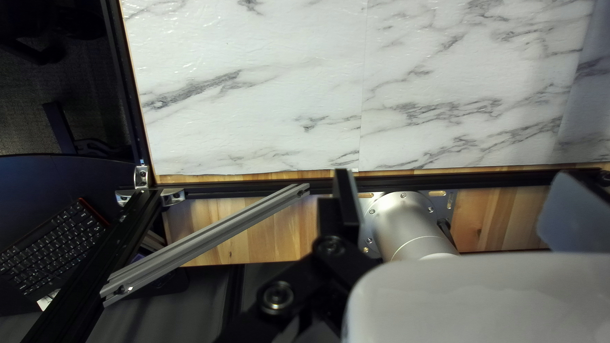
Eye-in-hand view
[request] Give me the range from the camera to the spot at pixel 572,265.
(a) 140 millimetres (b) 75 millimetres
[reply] (b)
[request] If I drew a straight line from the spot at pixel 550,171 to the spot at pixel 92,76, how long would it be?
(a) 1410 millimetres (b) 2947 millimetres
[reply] (a)
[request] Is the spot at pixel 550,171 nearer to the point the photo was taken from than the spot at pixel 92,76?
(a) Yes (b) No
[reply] (a)
